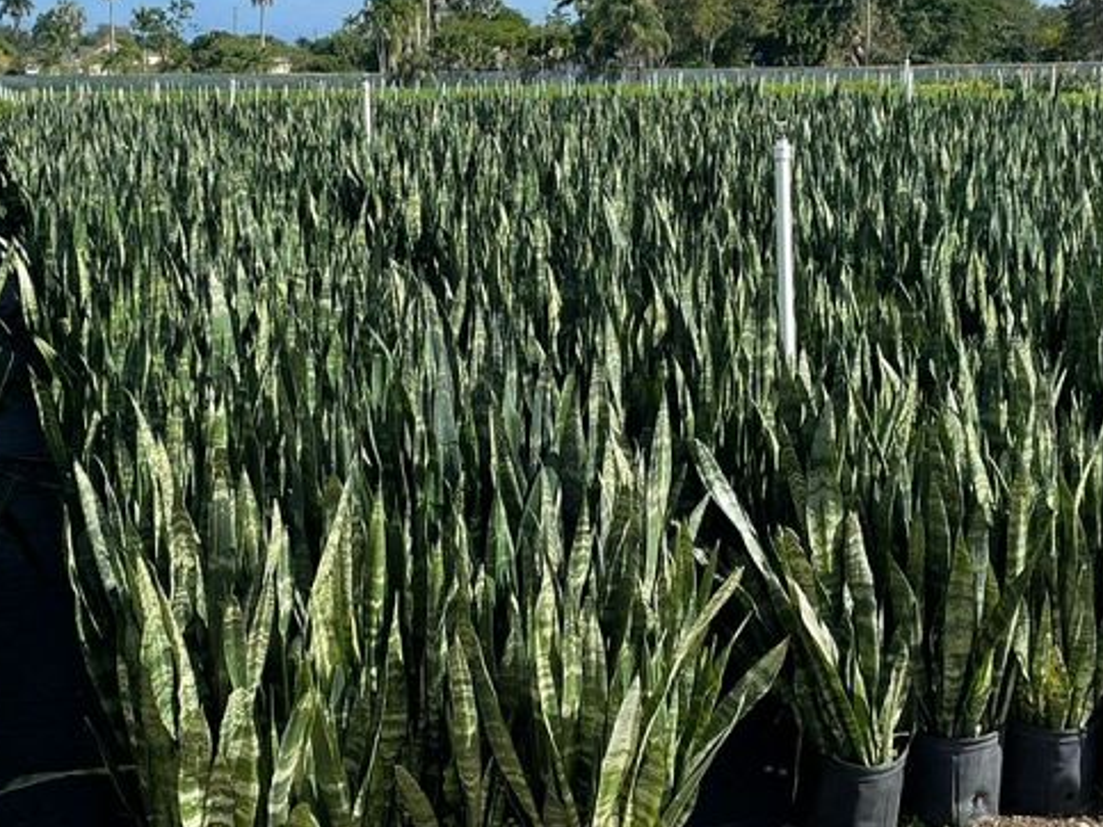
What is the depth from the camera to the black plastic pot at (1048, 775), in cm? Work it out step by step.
Opposite edges: (1047, 728), (1047, 817)
Actual size across the view ≈ 17.4 cm
Apparent size = 817 − 728 = 89 px
Focal length ≈ 1820 px
Depth = focal length × actual size ÷ apparent size = 1820 × 17.4 ÷ 89 = 355.8 cm
